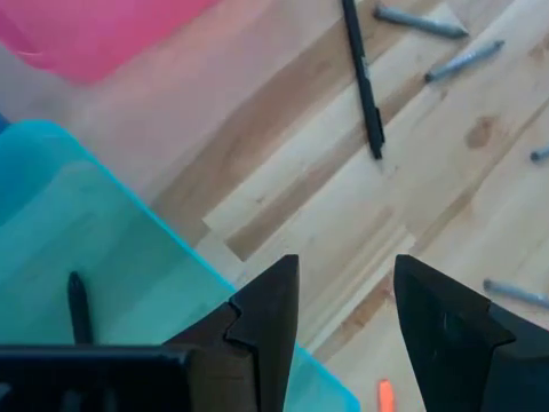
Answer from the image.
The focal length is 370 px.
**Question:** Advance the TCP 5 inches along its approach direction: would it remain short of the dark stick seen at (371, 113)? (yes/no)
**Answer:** yes

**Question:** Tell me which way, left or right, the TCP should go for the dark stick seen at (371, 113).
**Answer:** right

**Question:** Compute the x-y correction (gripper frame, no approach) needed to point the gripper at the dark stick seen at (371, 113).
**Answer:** right 1.2 inches; up 1.0 inches

